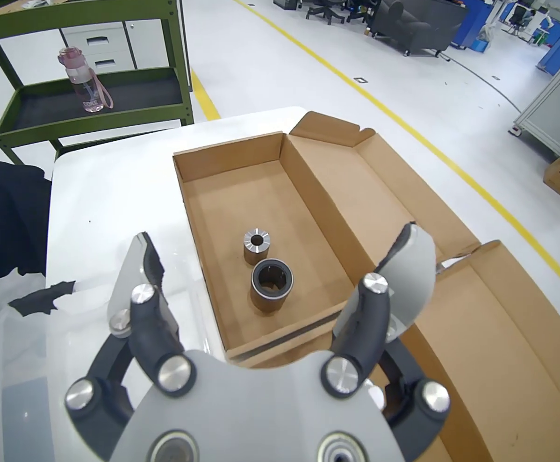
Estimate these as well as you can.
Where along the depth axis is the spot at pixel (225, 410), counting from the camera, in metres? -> 0.052 m
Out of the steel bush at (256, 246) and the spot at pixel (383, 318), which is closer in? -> the spot at pixel (383, 318)
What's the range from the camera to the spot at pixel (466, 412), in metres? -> 0.225 m
